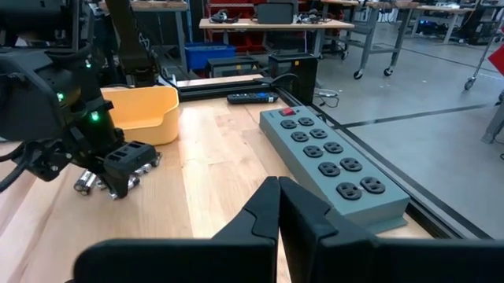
<question>How should I move — left/right, up/down — so the gripper aims at the grey power strip located at x=354, y=187 (cm)? Leave out the unit. Count right and up as positive.</question>
<answer>12.7, -12.3</answer>
<question>Is the battery located at x=84, y=177 located on the left relative to the gripper in this image? True or false?</question>
<answer>True</answer>
<question>If we only count the gripper's forward direction, how far is the grey power strip located at x=354, y=187 from the fingertips (cm)? Leave out the unit.</question>
<answer>20.7</answer>
